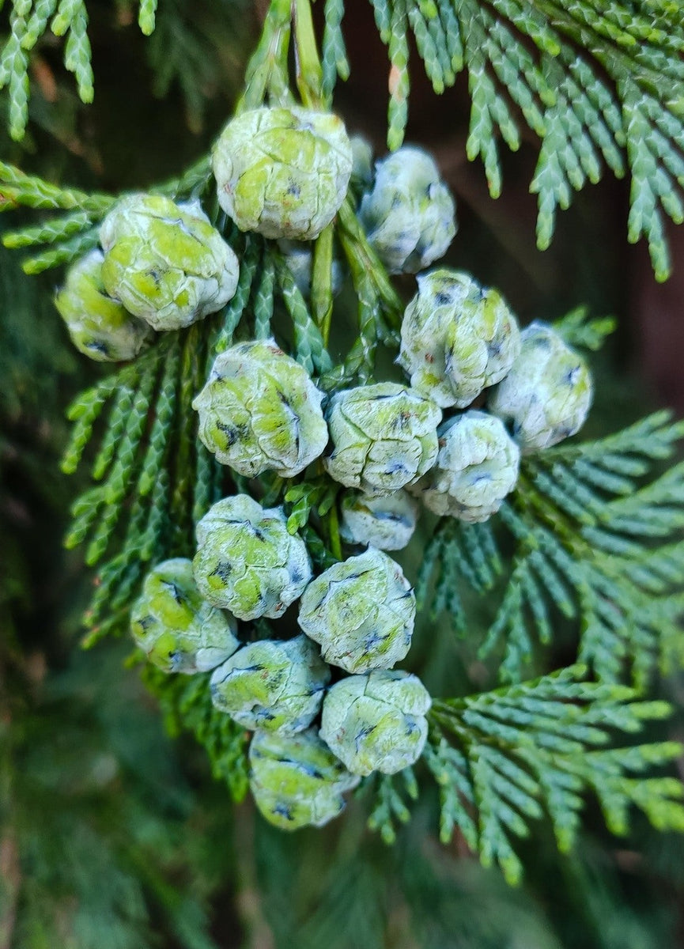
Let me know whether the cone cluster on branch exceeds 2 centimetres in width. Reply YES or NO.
YES
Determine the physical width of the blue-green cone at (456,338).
1.0 centimetres
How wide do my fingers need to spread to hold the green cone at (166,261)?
1.2 centimetres
